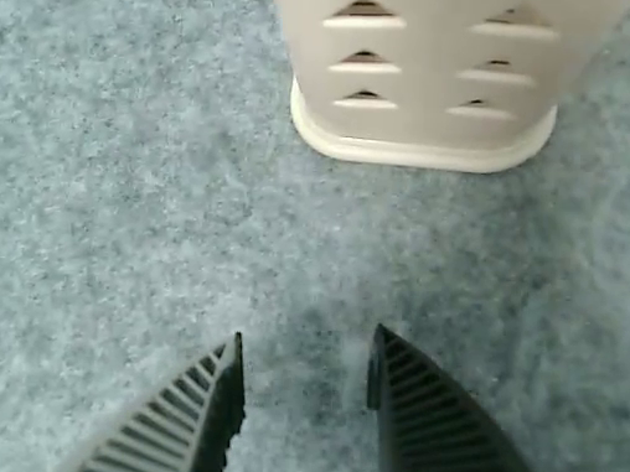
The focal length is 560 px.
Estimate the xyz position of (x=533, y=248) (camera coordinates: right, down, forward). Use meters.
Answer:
(0.044, 0.003, 0.116)

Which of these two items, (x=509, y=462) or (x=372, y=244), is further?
(x=372, y=244)

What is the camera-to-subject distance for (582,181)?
118 millimetres

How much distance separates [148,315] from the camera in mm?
119

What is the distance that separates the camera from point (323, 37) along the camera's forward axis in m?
0.082

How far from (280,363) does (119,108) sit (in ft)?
0.219

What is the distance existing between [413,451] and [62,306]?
81mm

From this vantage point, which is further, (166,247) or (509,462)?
(166,247)

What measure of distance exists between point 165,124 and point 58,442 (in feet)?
0.236

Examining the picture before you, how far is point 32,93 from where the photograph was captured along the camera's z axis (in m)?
0.127

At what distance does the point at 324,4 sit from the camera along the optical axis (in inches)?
2.93

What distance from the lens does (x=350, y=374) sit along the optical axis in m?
0.115

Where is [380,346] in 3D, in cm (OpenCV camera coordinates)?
(1.2, 2.0, 10.4)

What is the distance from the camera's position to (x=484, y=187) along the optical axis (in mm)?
118

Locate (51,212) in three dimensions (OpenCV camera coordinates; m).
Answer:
(-0.059, -0.005, 0.124)

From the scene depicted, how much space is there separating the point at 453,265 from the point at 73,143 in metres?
0.087

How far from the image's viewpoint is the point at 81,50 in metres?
0.128

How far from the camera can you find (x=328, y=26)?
7.9cm

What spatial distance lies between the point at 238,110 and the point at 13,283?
63 mm

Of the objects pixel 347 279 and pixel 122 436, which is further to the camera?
pixel 347 279

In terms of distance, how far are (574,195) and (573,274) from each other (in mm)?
16
